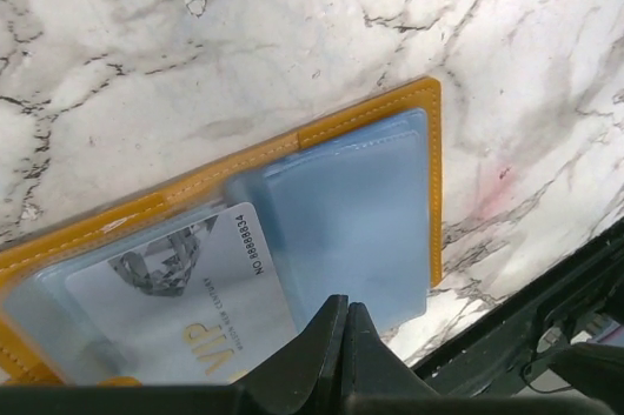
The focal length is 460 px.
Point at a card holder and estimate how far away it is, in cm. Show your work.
Pixel: (340, 191)
Opposite edges: (1, 366), (441, 188)
Size in the image = √((441 - 1)² + (366 - 188)²) = 475 px
Actual size ≈ 16.1 cm
Depth = focal length × actual size / size in the image = 460 × 16.1 / 475 = 15.6 cm
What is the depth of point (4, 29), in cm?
9.3
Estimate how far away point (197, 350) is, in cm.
15.8
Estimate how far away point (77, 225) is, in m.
0.12
